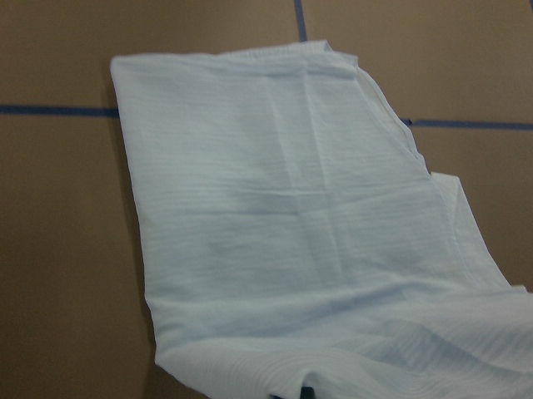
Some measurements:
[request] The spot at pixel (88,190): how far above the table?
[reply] 0.0 cm.
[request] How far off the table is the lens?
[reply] 38.2 cm.
